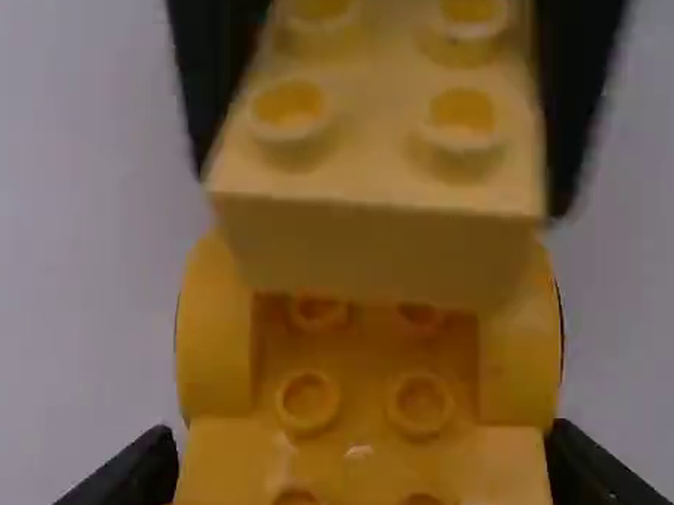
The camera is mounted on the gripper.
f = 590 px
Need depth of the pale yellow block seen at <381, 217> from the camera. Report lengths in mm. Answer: Looks like 60 mm.
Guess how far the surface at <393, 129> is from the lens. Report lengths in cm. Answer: Estimated at 6.2 cm.
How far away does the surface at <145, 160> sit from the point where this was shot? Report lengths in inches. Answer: It's about 5.9 in away.
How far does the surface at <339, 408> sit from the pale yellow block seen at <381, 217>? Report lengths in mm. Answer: The distance is about 36 mm.
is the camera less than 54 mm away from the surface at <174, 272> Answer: Nope
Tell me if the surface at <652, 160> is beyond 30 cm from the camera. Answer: Nope
